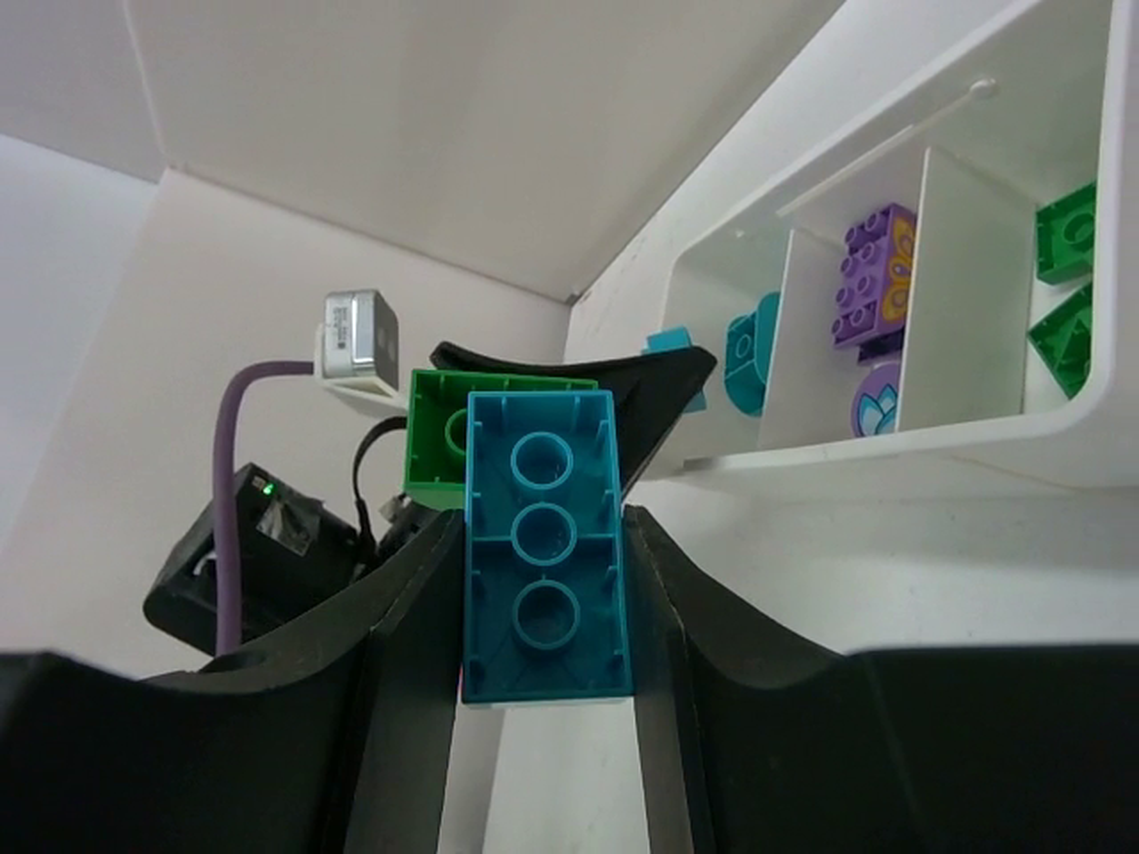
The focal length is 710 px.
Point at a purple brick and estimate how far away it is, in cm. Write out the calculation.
Position in the image: (872, 301)
Endpoints: (867, 342), (881, 209)
Size in pixels = √((881 - 867)² + (342 - 209)²) = 134 px
Physical size ≈ 6.1 cm
Depth = focal length · physical size / size in pixels = 710 · 6.1 / 134 = 32.3 cm
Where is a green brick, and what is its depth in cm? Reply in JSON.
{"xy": [1065, 223], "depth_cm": 26.3}
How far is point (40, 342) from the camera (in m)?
0.800
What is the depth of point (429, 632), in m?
0.100
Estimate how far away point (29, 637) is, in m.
0.700
